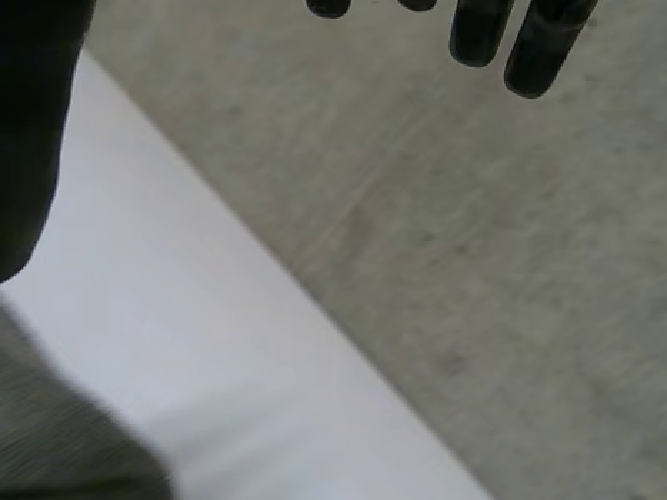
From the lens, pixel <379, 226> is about 65.8 cm away.
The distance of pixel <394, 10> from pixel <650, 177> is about 32.8 cm.
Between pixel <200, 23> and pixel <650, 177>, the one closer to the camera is pixel <650, 177>.
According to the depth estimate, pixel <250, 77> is 73.2 cm from the camera.
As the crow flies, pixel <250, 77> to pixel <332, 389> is 41.9 cm.
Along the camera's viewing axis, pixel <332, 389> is 55.2 cm out.
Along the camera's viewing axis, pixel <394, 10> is 64.6 cm out.
